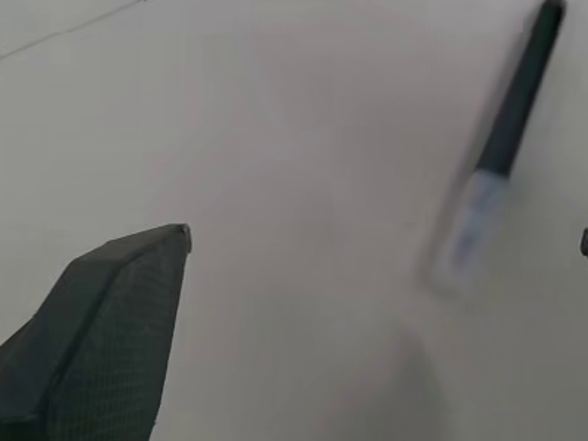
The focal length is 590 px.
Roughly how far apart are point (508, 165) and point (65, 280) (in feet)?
0.395

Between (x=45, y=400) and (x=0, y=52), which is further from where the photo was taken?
(x=0, y=52)

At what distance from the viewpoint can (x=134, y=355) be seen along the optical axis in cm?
7.8

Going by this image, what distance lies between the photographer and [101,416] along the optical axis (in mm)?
69

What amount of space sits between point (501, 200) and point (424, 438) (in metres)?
0.068

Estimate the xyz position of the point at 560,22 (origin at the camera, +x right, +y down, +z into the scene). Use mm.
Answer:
(87, -65, 183)

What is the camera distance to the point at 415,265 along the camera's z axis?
15.0cm

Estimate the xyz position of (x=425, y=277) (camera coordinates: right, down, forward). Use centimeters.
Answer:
(3.4, 1.5, 14.8)

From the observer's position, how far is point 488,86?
0.592ft

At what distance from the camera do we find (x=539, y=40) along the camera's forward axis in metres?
0.174

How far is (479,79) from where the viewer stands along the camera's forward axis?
183 mm

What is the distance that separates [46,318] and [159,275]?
23 mm

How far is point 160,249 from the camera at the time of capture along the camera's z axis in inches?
3.57

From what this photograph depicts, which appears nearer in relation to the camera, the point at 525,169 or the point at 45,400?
the point at 45,400

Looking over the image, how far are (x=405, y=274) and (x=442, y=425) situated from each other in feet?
0.126

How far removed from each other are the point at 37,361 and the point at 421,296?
10.1 cm

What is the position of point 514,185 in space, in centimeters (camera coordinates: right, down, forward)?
(6.1, -1.0, 15.8)

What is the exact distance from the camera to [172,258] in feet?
0.317

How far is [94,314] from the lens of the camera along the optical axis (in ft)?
0.222

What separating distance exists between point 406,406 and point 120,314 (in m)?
0.078
